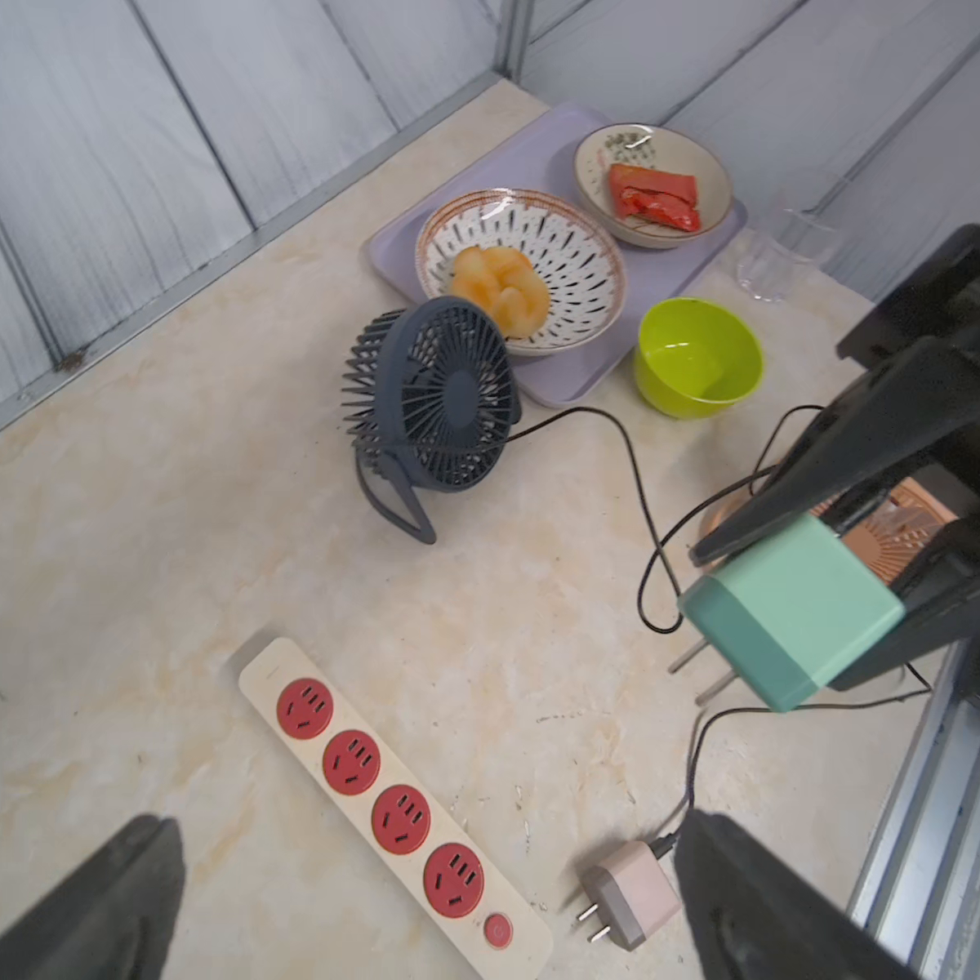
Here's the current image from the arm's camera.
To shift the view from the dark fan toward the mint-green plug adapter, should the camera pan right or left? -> right
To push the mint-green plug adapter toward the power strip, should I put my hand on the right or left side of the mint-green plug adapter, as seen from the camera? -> right
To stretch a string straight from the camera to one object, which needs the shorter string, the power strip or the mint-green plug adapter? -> the mint-green plug adapter
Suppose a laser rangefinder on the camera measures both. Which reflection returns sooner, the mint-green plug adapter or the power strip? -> the mint-green plug adapter
